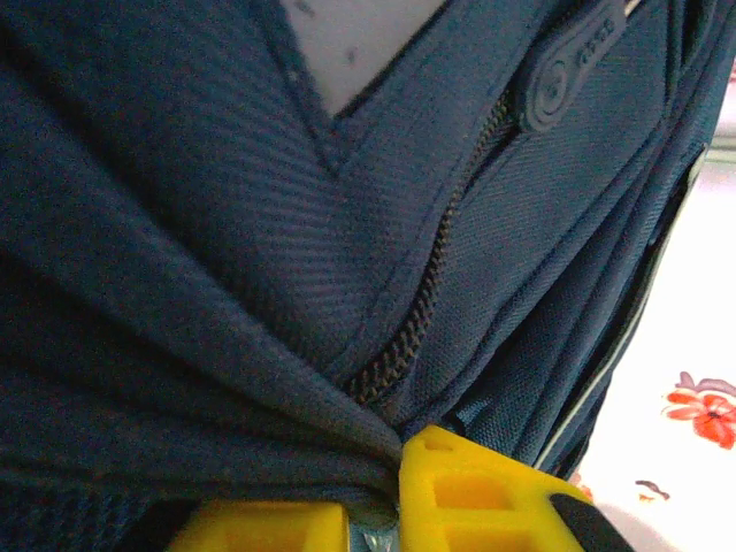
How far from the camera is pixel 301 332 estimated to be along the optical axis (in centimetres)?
6.3

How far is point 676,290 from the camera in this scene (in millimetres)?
647

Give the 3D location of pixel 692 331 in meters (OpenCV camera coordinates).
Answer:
(0.454, 0.078, 0.625)

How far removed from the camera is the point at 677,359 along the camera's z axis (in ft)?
2.06

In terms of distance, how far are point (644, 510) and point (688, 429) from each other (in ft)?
0.41

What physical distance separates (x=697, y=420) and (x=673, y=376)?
0.199 feet

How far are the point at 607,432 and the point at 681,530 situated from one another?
137 millimetres

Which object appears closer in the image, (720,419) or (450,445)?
(450,445)

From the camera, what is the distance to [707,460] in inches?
23.03

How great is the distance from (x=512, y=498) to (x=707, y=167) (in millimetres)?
787

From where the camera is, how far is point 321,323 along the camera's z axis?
0.07m

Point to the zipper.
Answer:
(431,288)

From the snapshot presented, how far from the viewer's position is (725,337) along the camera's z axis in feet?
1.98

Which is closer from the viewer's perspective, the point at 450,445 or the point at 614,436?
the point at 450,445

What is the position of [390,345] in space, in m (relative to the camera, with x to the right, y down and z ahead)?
(0.004, 0.012, 0.078)

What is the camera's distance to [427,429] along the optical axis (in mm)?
85

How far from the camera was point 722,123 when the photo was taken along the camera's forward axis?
60.4cm
